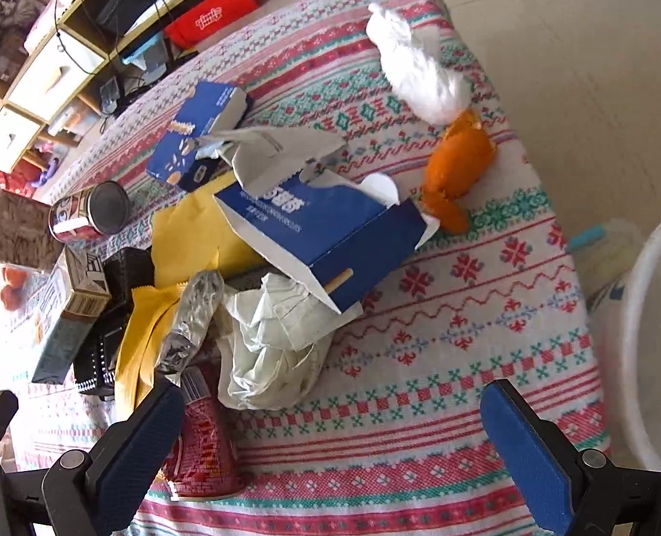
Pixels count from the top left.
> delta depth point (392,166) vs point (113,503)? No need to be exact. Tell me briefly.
Roughly 15cm farther from the camera.
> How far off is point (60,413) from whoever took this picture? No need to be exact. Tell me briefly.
Estimated at 30cm.
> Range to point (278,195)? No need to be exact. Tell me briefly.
Depth: 18cm.
